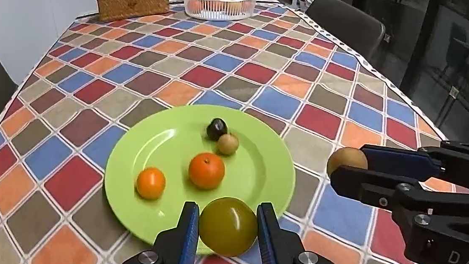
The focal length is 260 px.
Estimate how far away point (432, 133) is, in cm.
39.6
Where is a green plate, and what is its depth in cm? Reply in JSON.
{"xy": [166, 140], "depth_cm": 33.6}
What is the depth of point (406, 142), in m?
0.374
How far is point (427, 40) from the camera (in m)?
1.034
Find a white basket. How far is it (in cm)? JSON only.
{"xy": [203, 9], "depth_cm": 74.5}
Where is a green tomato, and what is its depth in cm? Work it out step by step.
Location: (226, 225)
Edges: (210, 247), (246, 204)
Size in the image = √((246 − 210)² + (247 − 204)²) = 56 px
Actual size ≈ 2.6 cm
Depth = focal length × actual size ÷ size in the image = 260 × 2.6 ÷ 56 = 12.1 cm
